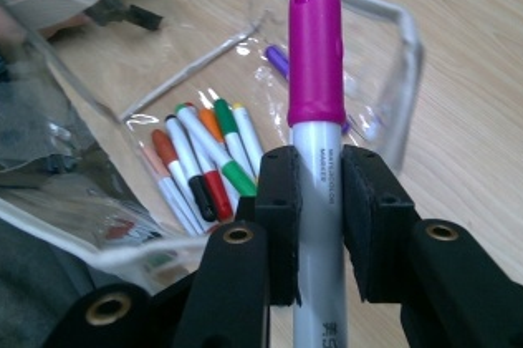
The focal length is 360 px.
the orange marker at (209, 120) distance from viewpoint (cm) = 37
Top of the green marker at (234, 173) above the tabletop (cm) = 3
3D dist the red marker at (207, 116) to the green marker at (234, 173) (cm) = 8
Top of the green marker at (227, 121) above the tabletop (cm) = 2
